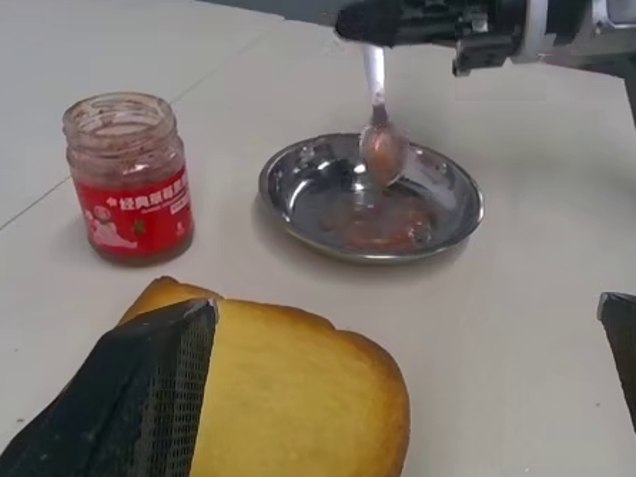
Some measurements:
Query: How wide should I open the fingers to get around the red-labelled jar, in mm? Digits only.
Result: 54
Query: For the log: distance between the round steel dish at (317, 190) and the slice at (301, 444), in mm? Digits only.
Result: 204
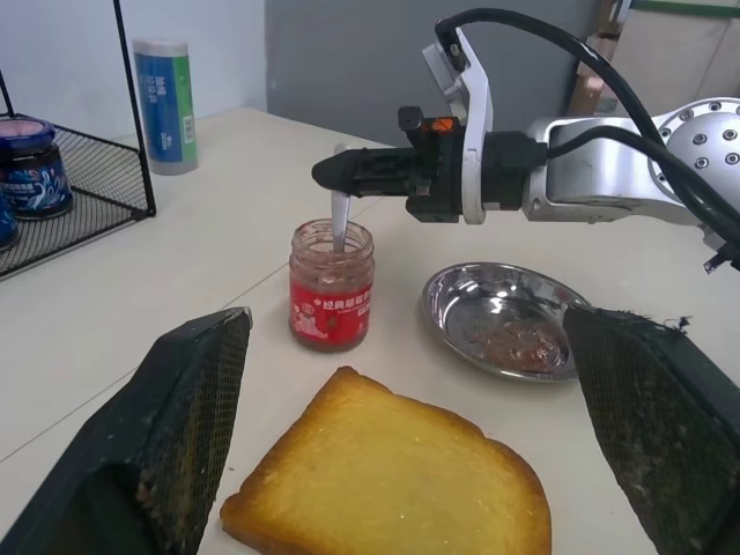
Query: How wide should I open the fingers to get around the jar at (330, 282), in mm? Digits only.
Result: 53
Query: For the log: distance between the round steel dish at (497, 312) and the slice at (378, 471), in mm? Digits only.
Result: 190
